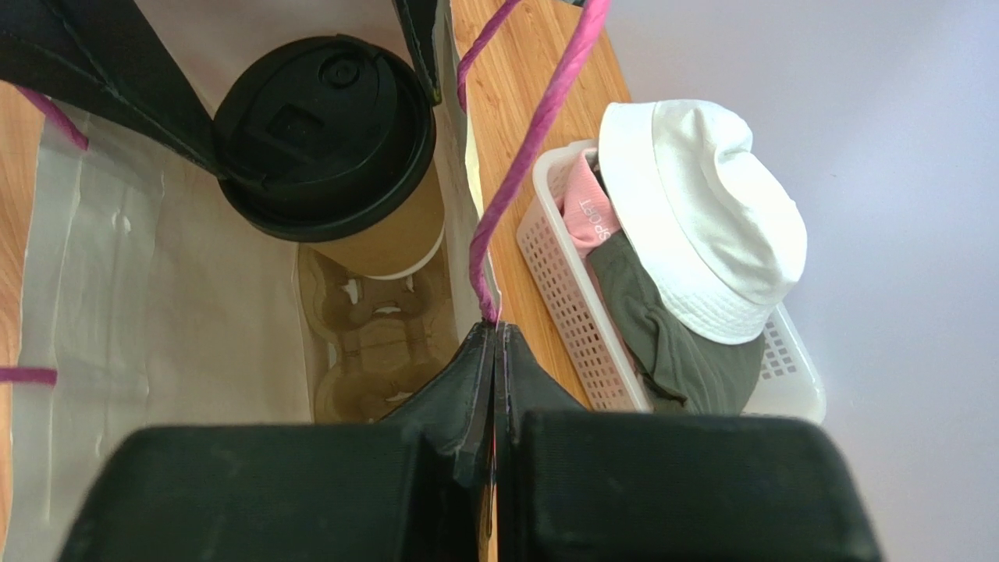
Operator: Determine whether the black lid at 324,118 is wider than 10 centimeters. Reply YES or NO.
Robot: NO
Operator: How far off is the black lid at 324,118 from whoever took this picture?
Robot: Approximately 18.1 centimeters.
